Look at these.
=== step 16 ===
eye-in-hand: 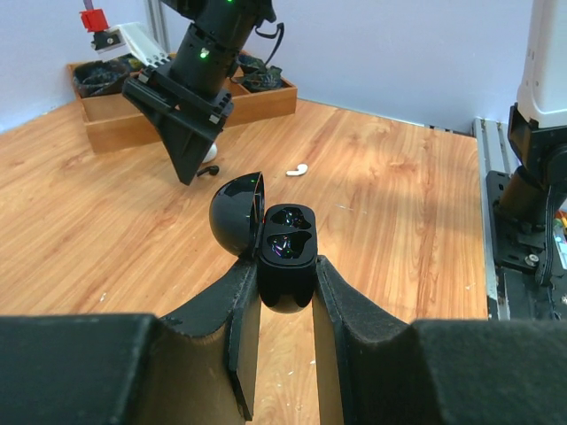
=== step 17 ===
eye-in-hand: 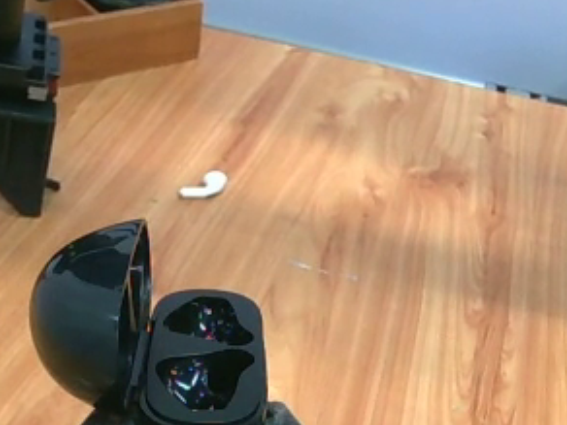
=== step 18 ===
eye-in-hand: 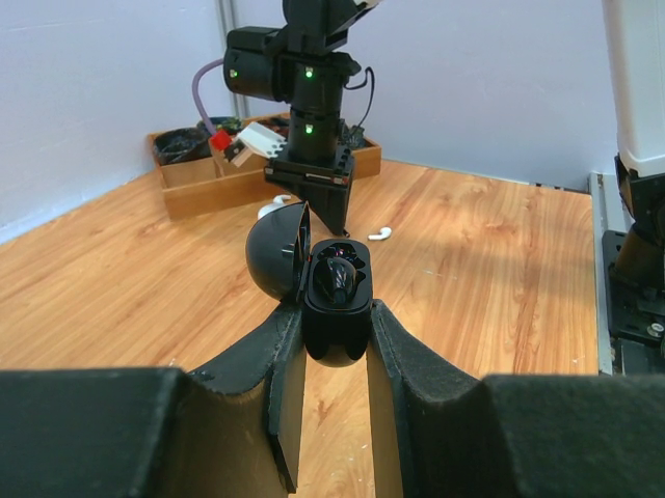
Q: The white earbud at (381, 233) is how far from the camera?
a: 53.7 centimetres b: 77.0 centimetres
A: a
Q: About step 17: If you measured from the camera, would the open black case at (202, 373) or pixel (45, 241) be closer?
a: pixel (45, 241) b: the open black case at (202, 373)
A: b
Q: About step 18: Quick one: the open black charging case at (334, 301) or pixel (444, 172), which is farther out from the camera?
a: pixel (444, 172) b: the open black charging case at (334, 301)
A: a
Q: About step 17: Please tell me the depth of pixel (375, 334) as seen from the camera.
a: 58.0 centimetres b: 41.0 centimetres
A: b
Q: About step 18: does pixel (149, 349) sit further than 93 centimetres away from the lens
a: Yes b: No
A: b
